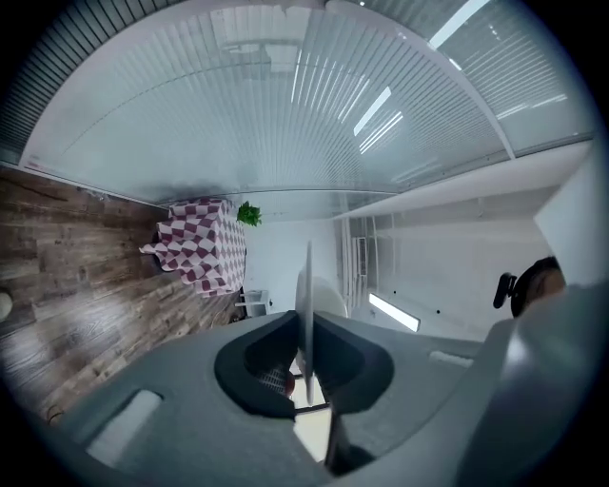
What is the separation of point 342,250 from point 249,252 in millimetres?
2458

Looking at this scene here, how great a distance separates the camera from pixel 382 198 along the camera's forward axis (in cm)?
163.1

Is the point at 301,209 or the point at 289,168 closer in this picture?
the point at 289,168

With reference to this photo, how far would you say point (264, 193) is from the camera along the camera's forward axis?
1181 millimetres

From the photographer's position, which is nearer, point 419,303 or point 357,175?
point 357,175

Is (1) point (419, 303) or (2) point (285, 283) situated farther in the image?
(2) point (285, 283)

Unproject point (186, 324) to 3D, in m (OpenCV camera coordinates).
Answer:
(-1.264, 0.894, 1.181)

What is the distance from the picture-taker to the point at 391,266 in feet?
9.265

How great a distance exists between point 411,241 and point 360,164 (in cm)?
231.5

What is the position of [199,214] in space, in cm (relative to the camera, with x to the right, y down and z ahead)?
(-73.0, -20.0, 87.3)

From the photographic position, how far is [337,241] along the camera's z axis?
3.870 m

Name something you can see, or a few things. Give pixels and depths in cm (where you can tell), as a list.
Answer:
- table (197,243): 78.3 cm
- plate (308,285)
- small green plant (249,214): 104.0 cm

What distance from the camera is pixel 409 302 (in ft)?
7.503

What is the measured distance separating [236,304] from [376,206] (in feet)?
10.876

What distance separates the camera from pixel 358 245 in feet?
10.576

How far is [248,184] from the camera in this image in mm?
948

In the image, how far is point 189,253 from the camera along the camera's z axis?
776mm

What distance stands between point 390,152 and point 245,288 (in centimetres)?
385.1
